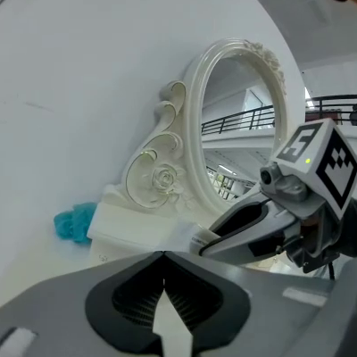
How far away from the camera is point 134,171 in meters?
0.28

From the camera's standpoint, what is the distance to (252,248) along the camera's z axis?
11.2 cm

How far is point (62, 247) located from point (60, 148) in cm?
21.4

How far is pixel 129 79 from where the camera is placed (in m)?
0.28

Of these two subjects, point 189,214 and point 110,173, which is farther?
point 189,214

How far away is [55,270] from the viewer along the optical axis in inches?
5.21

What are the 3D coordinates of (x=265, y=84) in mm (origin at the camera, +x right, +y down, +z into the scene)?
(389, -418, 490)

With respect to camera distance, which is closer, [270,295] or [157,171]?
[270,295]

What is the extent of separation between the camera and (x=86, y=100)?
0.812 feet

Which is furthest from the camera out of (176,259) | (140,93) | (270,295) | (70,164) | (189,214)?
(189,214)

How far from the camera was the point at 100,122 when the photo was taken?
0.27 meters

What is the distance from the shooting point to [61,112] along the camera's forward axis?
227 mm

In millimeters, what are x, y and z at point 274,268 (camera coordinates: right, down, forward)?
(424, 375, 452)

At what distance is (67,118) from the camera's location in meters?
0.23

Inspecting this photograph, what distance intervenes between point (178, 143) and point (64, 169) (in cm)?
27.0

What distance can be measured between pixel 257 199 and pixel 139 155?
23.0 cm

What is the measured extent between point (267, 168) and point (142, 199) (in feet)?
0.82

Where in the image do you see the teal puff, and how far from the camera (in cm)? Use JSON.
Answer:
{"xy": [72, 222], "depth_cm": 22.0}
